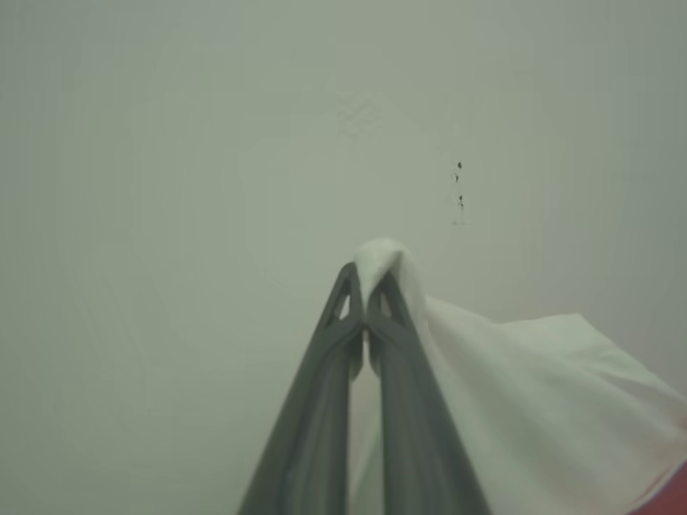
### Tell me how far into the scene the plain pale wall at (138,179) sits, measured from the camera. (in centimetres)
The camera is 28.2 centimetres from the plain pale wall at (138,179).

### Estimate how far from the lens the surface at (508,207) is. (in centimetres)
29.6 centimetres, roughly.

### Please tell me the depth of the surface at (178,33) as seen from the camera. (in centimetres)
30.4 centimetres or so.

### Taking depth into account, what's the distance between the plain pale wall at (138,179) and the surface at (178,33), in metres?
Around 0.135 metres, point to point.

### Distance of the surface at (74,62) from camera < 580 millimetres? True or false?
true

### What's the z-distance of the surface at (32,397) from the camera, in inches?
9.6 inches.

